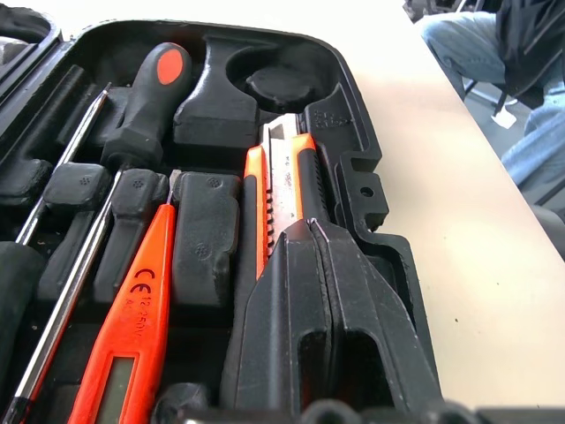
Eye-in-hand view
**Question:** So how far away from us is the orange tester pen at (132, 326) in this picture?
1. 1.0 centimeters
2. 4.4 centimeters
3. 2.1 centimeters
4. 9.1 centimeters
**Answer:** 4

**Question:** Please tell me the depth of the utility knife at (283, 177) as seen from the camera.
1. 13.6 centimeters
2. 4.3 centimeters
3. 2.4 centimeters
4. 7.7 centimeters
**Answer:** 1

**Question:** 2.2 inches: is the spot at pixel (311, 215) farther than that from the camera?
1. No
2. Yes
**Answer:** 2

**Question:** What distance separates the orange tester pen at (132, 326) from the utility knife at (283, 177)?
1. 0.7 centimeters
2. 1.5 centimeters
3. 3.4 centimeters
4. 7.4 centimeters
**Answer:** 4

